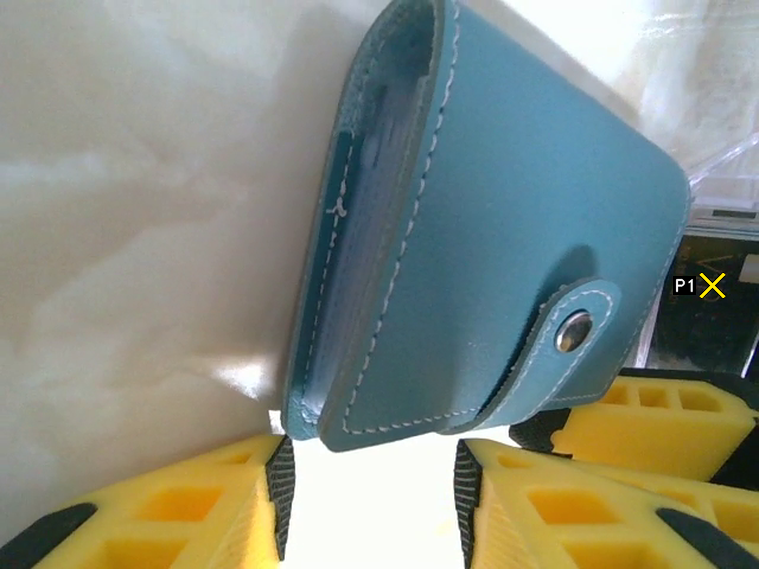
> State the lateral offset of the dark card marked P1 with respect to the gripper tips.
Right 0.122 meters
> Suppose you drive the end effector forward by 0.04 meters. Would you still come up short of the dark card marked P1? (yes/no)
Yes
